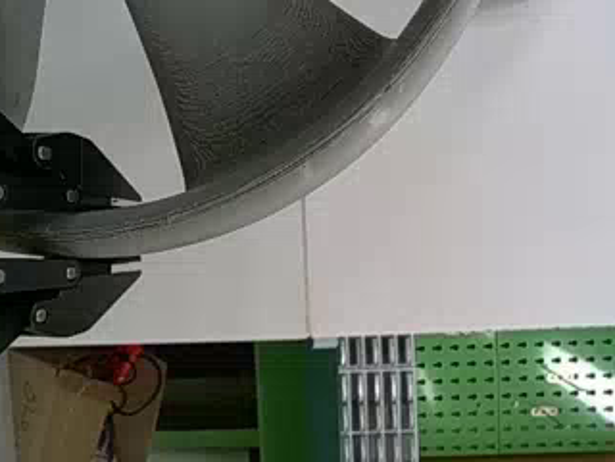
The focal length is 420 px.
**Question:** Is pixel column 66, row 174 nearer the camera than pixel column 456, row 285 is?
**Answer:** yes

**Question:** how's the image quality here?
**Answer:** it's fairly low-res and a bit soft, with some bright glare on the panels at the bottom right.

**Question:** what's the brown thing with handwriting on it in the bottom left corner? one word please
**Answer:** box

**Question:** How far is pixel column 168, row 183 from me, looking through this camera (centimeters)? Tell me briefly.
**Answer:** 34.2 centimeters from the camera.

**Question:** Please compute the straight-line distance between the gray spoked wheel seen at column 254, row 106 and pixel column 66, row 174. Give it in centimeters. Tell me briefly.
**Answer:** About 6.2 centimeters apart.

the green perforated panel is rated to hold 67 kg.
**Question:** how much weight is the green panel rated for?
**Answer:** 67 kg

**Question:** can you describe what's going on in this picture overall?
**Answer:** a black gripper is closed around the rim of a big gray round object with broad spokes, above a white surface. below the edge of that surface there's a cardboard box with something red and a dark cable, a metal grid and some green perforated panels.

